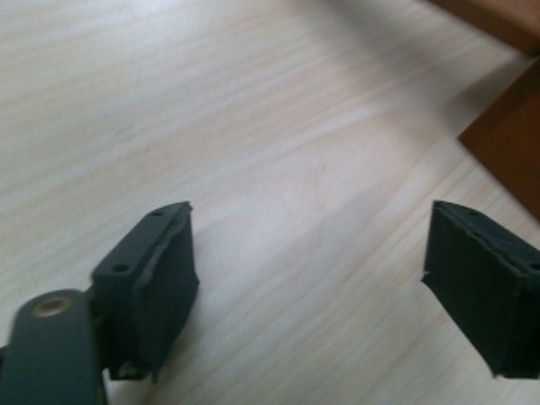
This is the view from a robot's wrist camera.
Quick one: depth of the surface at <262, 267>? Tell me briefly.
11.2 cm.

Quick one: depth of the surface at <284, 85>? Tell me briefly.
14.4 cm.

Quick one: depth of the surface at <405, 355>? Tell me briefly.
10.8 cm.

